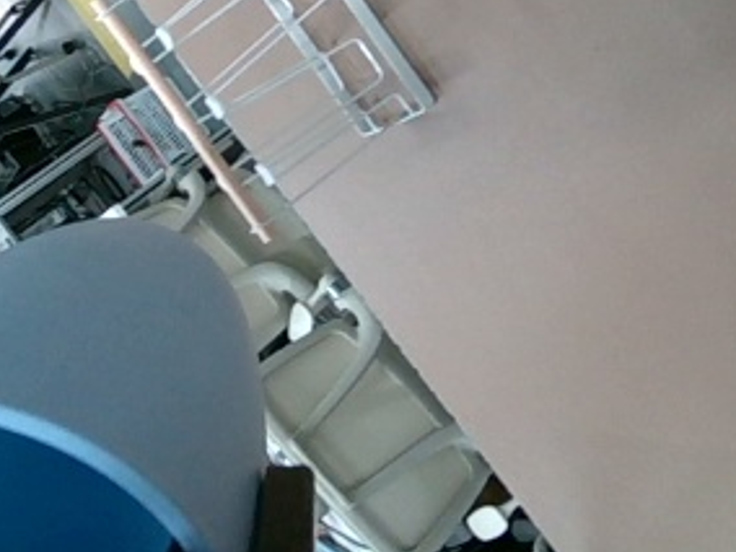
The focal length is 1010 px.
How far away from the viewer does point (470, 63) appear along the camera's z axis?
763mm

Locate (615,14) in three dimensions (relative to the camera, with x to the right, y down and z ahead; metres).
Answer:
(0.153, -0.162, 0.612)

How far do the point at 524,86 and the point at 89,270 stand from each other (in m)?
0.61

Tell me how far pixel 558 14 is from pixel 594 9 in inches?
1.32

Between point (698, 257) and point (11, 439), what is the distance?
0.59 meters

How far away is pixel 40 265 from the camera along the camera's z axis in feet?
0.53

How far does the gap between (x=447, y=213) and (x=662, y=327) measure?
233 millimetres

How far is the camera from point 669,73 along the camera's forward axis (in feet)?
2.01

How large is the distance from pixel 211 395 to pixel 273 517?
19mm

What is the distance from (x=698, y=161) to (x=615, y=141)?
66 millimetres

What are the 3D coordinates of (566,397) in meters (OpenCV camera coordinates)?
(0.192, 0.115, 1.010)

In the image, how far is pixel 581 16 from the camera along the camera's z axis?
2.084 ft

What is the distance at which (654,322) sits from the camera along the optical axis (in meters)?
0.80

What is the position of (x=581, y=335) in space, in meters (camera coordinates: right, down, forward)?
(0.186, 0.049, 0.902)

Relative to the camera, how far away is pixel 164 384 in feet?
0.46

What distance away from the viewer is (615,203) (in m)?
0.74

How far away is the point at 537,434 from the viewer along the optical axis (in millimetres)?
1116

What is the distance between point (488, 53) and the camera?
736 mm

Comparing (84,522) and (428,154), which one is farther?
(428,154)
